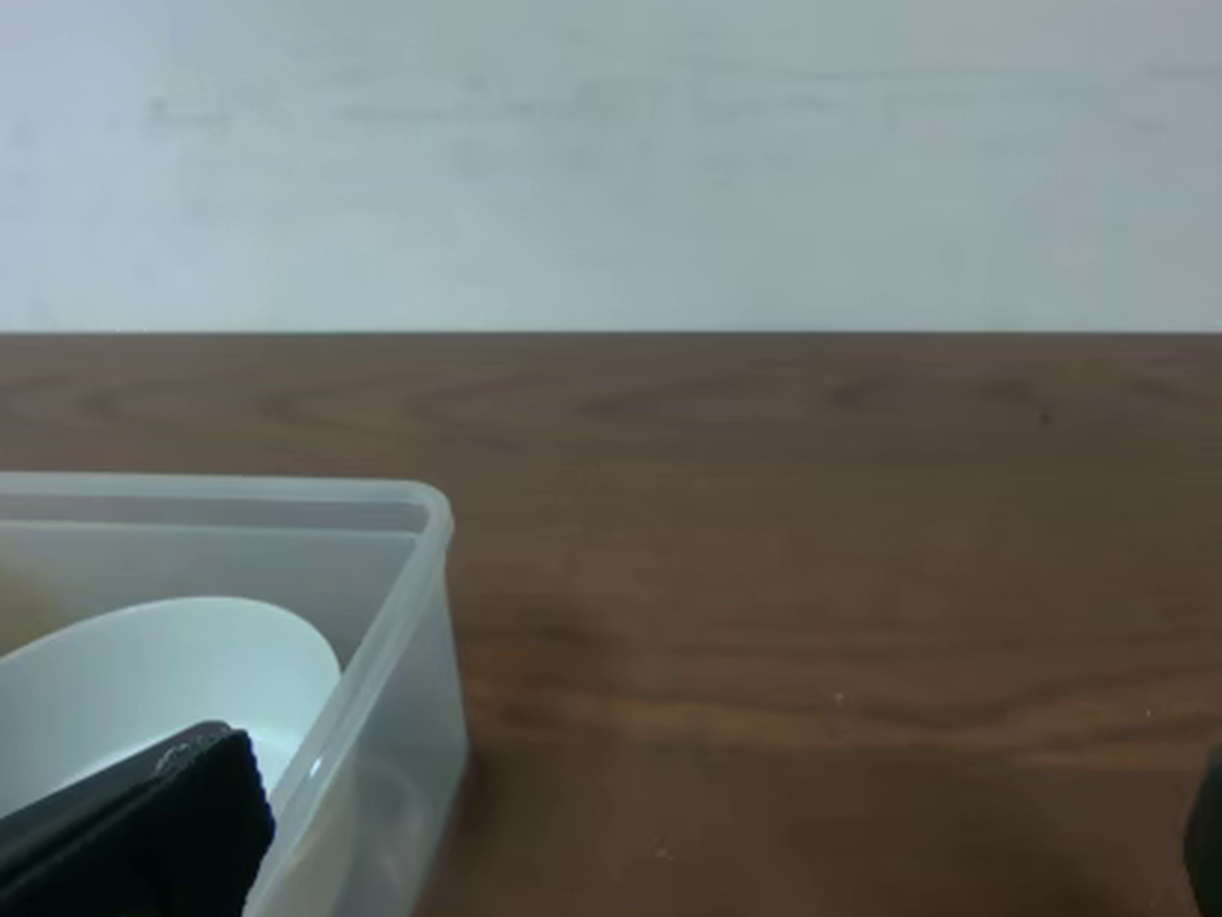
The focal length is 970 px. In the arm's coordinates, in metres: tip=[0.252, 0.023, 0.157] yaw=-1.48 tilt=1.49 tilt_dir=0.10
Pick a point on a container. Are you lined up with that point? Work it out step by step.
Container: at (73, 545)
Spot straight below the gripper: below the image
Gap right in the image: about -0.204 m
Gap up in the image: about 0.177 m
Image right, in the arm's axes = (cos(yaw), sin(yaw)) = (cos(-1.48), sin(-1.48)) = (0.091, -0.996)
Image up, in the arm's axes = (-sin(yaw), cos(yaw)) = (0.996, 0.091)
Move = gap right * image right + gap up * image up = -0.204 * (0.091, -0.996) + 0.177 * (0.996, 0.091) = (0.158, 0.219) m
New position = tip + move = (0.252, 0.023) + (0.158, 0.219) = (0.410, 0.242) m
Distance to move = sqrt(0.158^2 + 0.219^2) = 0.270 m
Lined up (within 0.02 m)? 0.270 >= 0.02, so no
